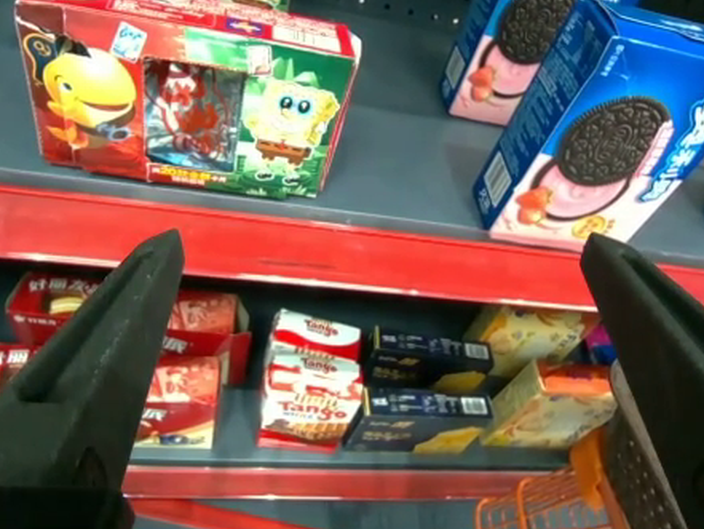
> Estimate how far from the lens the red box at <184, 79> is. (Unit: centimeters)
about 25.2 centimeters
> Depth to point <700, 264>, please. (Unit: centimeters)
about 39.9 centimeters
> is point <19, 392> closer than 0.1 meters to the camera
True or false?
true
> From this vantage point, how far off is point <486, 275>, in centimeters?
about 36.2 centimeters
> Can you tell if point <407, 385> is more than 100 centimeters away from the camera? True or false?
false
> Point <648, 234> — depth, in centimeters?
about 40.3 centimeters
